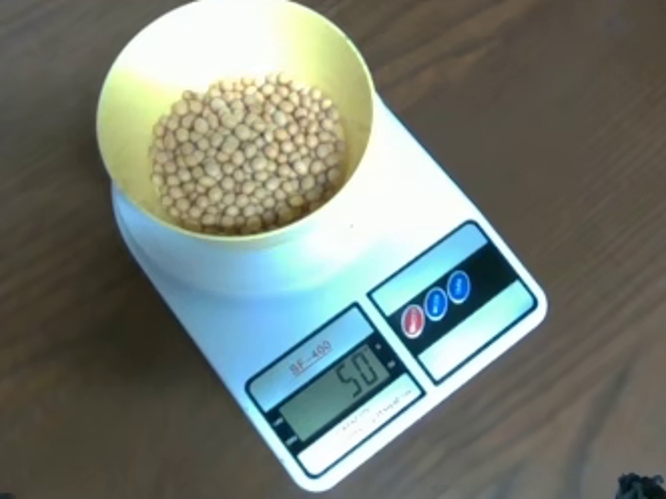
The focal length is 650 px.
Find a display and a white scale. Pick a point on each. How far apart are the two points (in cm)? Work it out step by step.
Display: pixel (354, 377), depth ≈ 30.9 cm
White scale: pixel (346, 321), depth ≈ 31.3 cm
Difference in the image plane ≈ 2.7 cm
Depth difference = 31.3 − 30.9 = 0.4 cm
Distance = √(difference in the image plane² + depth difference²) = √(2.7² + 0.4²) = 2.7 cm
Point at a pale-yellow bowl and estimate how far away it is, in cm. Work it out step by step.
Position in the image: (233, 37)
Opposite edges: (101, 98), (369, 137)
Span in the image = √((369 − 101)² + (137 − 98)²) = 271 px
Real span ≈ 11.8 cm
Depth = focal length × real span ÷ span in the image = 650 × 11.8 ÷ 271 = 28.3 cm
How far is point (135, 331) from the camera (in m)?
0.34
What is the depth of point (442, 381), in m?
0.31
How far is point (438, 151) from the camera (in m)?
0.36
